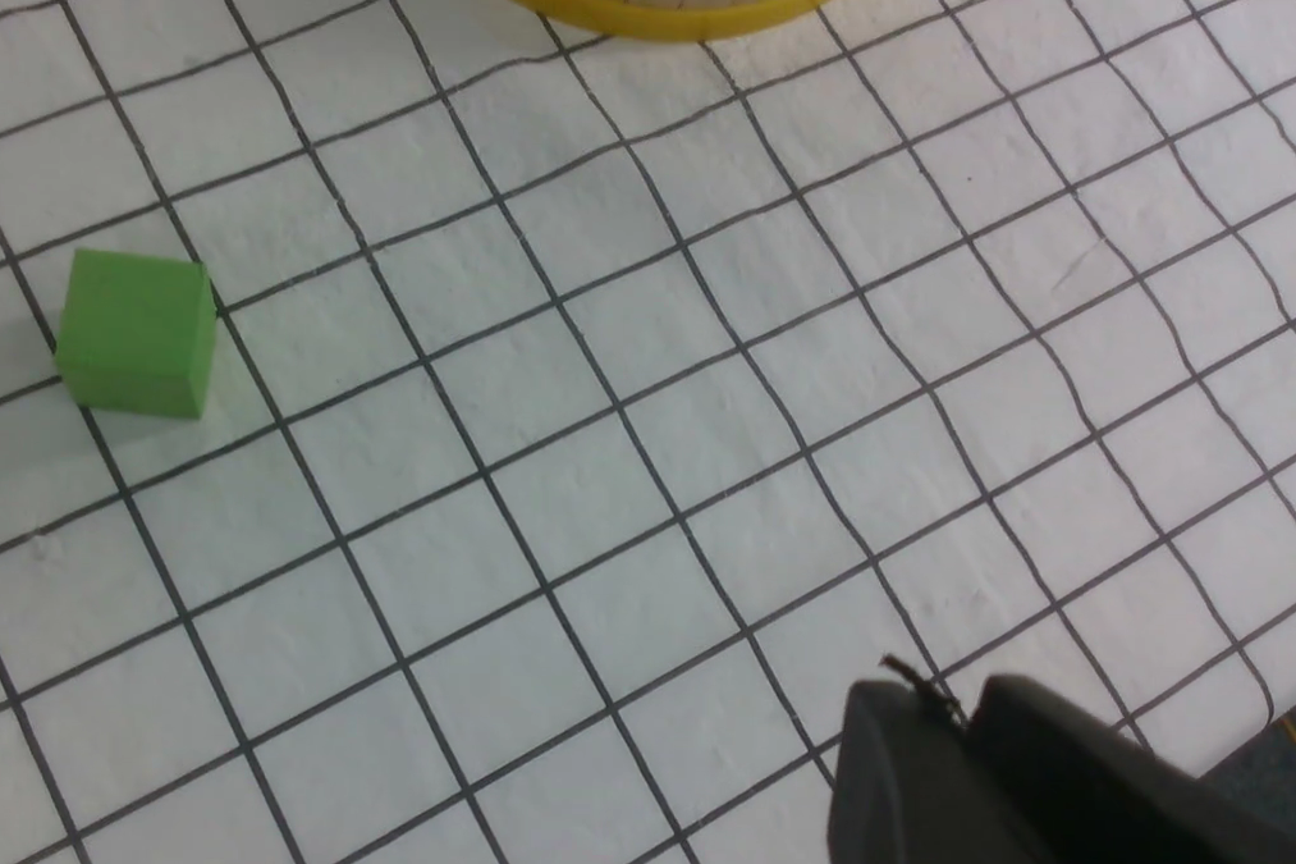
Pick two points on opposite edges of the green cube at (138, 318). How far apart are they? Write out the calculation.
True size: about 4.8 cm
Opposite edges: (126, 413), (147, 256)
Size in the image = sqrt((147 - 126)^2 + (413 - 256)^2) = 158 px
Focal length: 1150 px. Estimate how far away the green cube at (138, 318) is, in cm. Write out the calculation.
Distance = focal length * true size / size in the image = 1150 * 4.8 / 158 = 34.9 cm
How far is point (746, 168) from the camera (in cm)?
41.4
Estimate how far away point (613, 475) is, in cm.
36.9
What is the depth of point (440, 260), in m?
0.38
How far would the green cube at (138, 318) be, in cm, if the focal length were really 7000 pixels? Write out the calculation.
Distance = focal length * true size / size in the image = 7000 * 4.8 / 158 = 212.7 cm
